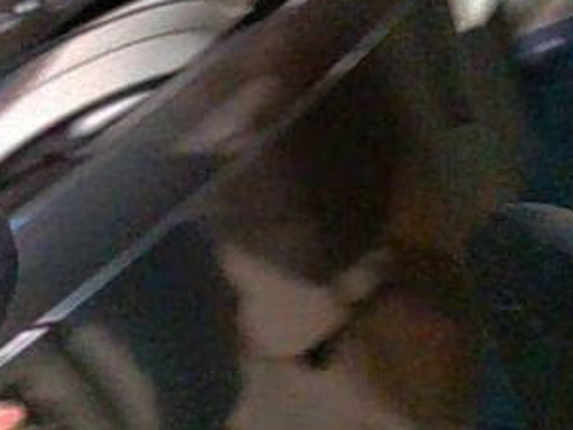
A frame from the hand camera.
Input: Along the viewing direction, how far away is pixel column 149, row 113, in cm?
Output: 36.9 cm
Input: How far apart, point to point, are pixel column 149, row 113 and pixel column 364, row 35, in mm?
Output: 163 mm
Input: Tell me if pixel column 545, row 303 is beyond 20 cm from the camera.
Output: No
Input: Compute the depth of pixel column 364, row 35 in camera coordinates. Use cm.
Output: 47.1 cm
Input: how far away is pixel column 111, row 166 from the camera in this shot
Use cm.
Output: 35.5 cm
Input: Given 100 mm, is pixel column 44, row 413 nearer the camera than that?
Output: No
